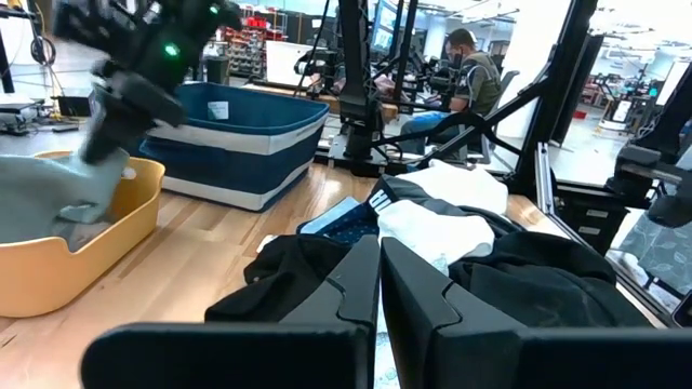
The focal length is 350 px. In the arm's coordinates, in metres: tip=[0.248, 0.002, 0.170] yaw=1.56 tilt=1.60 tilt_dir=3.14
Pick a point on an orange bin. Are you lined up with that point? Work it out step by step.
Orange bin: pixel (47, 273)
Going straight down, the gripper lands: below the picture
Offset right in the picture ≈ -0.244 m
Offset up in the picture ≈ 0.149 m
Picture right, in the arm's axes = (cos(yaw), sin(yaw)) = (cos(1.56), sin(1.56)) = (0.011, 1.000)
Picture up, in the arm's axes = (-sin(yaw), cos(yaw)) = (-1.000, 0.011)
Move = offset right * picture right + offset up * picture up = -0.244 * (0.011, 1.000) + 0.149 * (-1.000, 0.011) = (-0.152, -0.242) m
Target = tip + move = (0.248, 0.002) + (-0.152, -0.242) = (0.096, -0.240) m
Distance to move = sqrt((-0.152)^2 + (-0.242)^2) = 0.286 m
Lined up (within 0.02 m)? 0.286 >= 0.02, so no
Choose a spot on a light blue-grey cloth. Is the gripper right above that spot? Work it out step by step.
Light blue-grey cloth: pixel (56, 188)
Going straight down, the gripper lands: below the picture
Offset right in the picture ≈ -0.286 m
Offset up in the picture ≈ 0.220 m
Picture right, in the arm's axes = (cos(yaw), sin(yaw)) = (cos(1.56), sin(1.56)) = (0.011, 1.000)
Picture up, in the arm's axes = (-sin(yaw), cos(yaw)) = (-1.000, 0.011)
Move = offset right * picture right + offset up * picture up = -0.286 * (0.011, 1.000) + 0.220 * (-1.000, 0.011) = (-0.223, -0.284) m
Target = tip + move = (0.248, 0.002) + (-0.223, -0.284) = (0.025, -0.282) m
Distance to move = sqrt((-0.223)^2 + (-0.284)^2) = 0.361 m
Lined up (within 0.02 m)? 0.361 >= 0.02, so no
